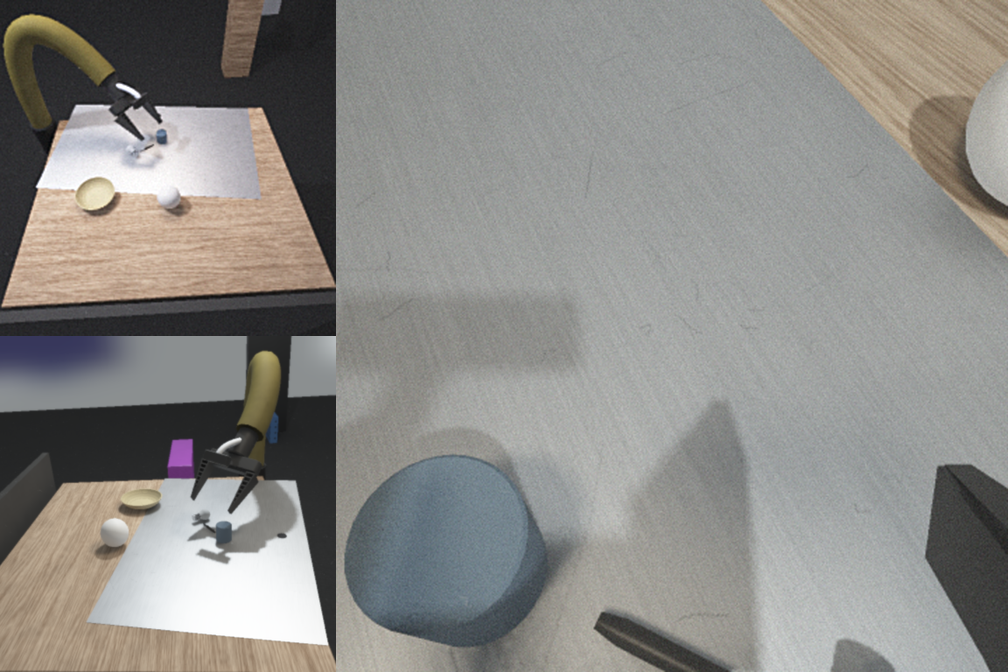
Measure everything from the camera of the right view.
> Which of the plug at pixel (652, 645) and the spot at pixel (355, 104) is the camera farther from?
spot at pixel (355, 104)
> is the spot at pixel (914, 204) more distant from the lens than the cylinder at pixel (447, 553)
yes
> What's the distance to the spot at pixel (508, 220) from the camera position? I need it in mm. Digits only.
224
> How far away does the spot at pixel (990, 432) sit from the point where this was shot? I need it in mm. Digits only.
191
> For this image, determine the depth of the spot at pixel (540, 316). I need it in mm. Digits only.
203
